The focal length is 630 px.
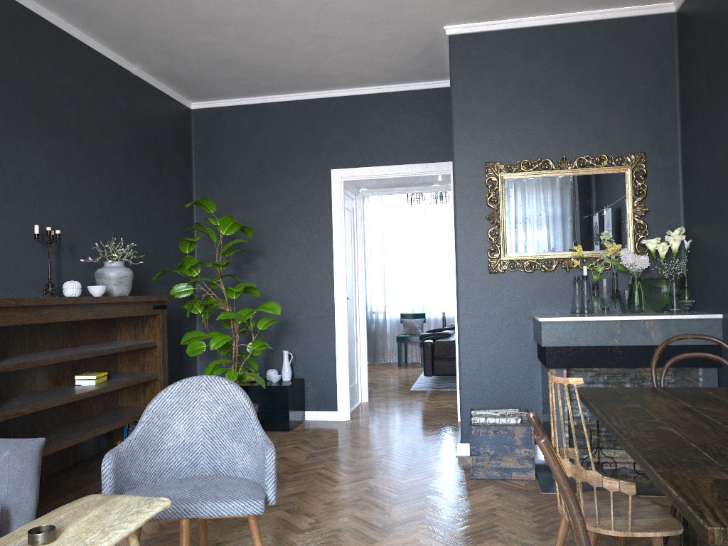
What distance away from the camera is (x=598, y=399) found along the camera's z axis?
2.35 metres

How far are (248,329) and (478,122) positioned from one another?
2.41 m

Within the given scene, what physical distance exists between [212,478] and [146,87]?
378 cm

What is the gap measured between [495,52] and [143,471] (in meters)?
3.51

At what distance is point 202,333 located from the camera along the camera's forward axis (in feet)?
16.5

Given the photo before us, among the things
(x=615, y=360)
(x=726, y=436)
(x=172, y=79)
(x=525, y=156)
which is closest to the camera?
(x=726, y=436)

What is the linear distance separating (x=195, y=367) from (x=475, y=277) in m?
2.95

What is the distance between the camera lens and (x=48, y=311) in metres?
3.33

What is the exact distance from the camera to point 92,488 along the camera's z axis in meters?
3.65

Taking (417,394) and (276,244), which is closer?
(276,244)

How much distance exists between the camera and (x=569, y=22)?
4.29 meters

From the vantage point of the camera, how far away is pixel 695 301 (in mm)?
3978

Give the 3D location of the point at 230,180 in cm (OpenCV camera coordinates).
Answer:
(-126, -96, 594)

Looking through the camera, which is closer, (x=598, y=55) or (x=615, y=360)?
(x=615, y=360)

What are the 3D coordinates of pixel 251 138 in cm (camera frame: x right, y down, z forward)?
(-106, -136, 591)

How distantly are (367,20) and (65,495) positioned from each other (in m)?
3.49

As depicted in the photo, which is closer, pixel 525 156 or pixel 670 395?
pixel 670 395

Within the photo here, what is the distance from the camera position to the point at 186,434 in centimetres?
264

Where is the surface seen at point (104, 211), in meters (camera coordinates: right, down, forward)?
(-1.88, -0.52, 4.58)

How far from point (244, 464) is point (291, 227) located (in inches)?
137

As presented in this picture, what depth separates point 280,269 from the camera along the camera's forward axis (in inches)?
230

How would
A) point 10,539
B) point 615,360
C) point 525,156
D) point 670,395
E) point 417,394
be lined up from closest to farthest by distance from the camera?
1. point 10,539
2. point 670,395
3. point 615,360
4. point 525,156
5. point 417,394

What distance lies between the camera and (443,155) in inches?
220
